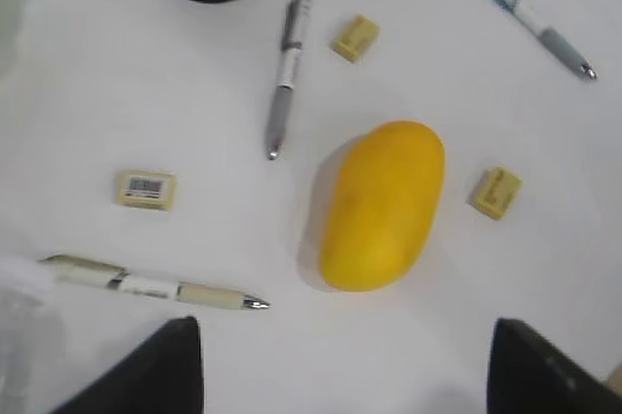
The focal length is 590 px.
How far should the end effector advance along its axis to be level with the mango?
22.0 cm forward.

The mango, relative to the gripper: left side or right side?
I'd say right.

